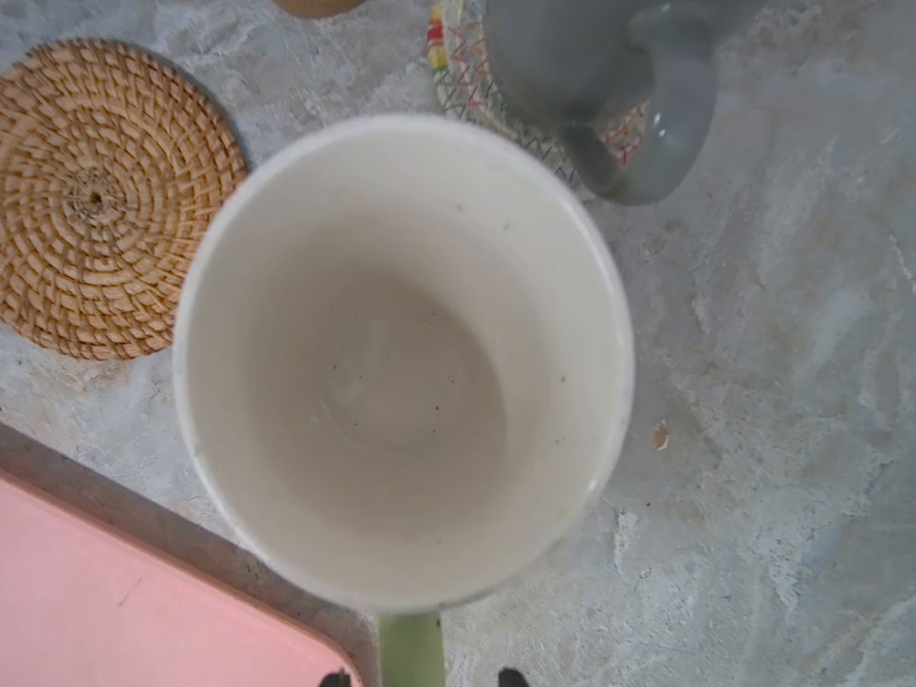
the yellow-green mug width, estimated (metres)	0.081
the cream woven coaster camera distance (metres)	0.193
